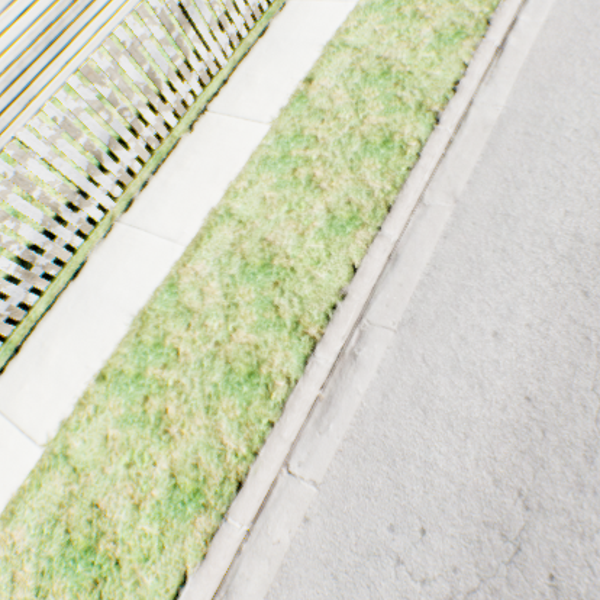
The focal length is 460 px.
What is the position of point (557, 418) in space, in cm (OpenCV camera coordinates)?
(183, 83, 312)

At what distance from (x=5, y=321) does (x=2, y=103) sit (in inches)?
143

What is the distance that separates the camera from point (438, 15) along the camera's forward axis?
5.20 meters

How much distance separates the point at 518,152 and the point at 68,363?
4.86m

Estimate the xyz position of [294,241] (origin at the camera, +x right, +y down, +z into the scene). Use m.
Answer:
(-0.02, -0.59, 4.56)

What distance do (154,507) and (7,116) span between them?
6.46 meters

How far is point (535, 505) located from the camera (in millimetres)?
2980

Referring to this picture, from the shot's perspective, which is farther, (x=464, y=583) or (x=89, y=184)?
(x=89, y=184)

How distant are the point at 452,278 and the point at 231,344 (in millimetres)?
2059

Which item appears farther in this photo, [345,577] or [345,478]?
[345,478]

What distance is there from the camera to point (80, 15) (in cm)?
764

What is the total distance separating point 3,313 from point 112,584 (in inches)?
121

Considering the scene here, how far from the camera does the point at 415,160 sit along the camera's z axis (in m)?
4.41

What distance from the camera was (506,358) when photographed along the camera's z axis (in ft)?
11.2

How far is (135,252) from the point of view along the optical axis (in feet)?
17.6

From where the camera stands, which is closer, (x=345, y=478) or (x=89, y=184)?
(x=345, y=478)

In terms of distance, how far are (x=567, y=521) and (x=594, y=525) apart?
0.52 ft

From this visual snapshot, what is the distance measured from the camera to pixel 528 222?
380 centimetres

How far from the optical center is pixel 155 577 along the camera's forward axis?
12.2ft

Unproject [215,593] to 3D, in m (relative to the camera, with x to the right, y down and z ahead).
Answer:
(-0.57, 2.09, 3.61)

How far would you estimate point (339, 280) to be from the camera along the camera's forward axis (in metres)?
4.17

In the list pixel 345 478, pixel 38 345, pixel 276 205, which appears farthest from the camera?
pixel 38 345

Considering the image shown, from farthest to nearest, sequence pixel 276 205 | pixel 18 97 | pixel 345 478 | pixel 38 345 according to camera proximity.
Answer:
pixel 18 97 > pixel 38 345 > pixel 276 205 > pixel 345 478
